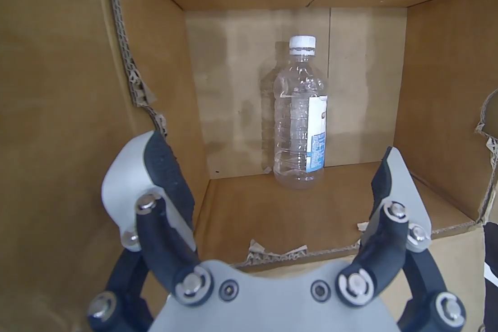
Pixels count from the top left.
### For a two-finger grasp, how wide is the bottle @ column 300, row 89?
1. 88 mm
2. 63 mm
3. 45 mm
2

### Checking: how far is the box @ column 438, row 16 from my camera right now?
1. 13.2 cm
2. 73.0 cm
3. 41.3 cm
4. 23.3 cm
4

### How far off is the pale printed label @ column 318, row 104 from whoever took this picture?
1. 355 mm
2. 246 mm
2

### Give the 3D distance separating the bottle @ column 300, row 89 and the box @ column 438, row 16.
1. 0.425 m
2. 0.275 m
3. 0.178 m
3

